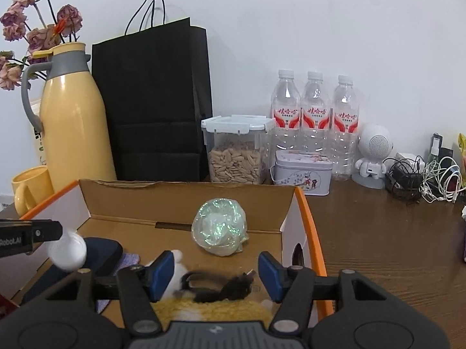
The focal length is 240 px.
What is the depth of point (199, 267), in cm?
26.4
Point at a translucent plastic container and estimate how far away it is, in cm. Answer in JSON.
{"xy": [236, 142], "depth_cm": 40.8}
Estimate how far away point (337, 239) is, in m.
0.297
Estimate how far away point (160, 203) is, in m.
0.326
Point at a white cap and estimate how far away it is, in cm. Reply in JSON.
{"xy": [283, 73], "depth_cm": 42.4}
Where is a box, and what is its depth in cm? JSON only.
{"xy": [310, 171], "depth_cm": 40.2}
